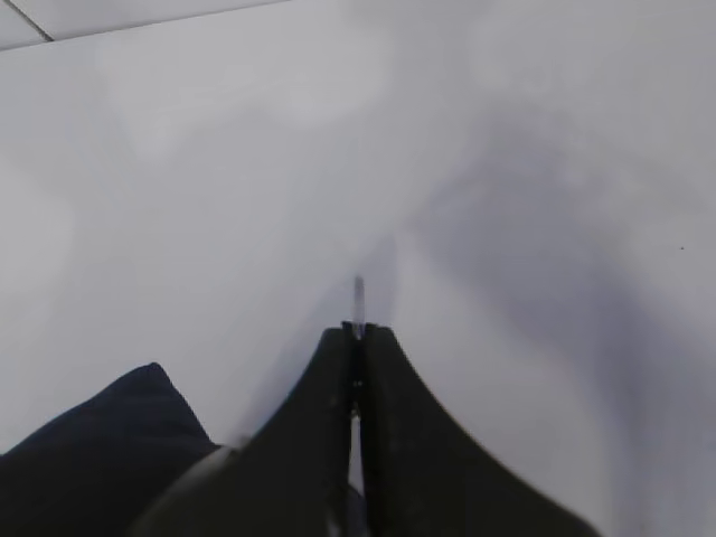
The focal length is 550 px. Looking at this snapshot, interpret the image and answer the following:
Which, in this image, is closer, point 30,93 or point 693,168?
point 693,168

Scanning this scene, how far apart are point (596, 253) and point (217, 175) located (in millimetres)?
248

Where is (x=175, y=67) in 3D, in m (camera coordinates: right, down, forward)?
(-0.143, -0.139, 0.425)

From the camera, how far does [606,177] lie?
11.94 inches

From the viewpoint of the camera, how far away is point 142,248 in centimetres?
37.9

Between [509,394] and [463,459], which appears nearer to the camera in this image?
[463,459]

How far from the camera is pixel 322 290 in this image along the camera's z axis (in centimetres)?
33.3

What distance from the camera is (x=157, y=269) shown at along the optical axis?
1.213ft

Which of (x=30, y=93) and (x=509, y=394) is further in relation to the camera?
(x=30, y=93)

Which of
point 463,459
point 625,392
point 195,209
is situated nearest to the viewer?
point 463,459

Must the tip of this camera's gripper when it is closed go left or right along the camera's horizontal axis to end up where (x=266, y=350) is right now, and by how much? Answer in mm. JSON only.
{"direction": "left", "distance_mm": 55}

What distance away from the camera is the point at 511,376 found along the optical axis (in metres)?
0.284

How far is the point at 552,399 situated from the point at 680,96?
181 mm

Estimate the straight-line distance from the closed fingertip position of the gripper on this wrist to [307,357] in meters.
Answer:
0.207

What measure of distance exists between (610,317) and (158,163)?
12.36 inches

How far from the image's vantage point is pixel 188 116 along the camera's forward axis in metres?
0.405

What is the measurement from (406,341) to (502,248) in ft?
0.247

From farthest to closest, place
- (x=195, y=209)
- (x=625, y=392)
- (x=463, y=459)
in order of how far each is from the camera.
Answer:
(x=195, y=209) > (x=625, y=392) > (x=463, y=459)

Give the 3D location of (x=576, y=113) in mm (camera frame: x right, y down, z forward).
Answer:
(125, -78, 320)

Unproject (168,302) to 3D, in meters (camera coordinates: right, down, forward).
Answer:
(-0.125, 0.035, 0.357)

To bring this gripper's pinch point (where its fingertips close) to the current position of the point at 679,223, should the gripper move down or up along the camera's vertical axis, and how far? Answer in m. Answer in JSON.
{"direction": "up", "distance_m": 0.038}

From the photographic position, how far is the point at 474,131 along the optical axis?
1.099 ft

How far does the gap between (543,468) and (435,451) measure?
22.2cm

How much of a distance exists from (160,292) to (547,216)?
0.246 meters

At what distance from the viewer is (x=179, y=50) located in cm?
43.0

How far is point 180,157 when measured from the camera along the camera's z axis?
15.62 inches

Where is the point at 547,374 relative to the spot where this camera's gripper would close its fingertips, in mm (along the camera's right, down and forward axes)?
(96, 39, 159)
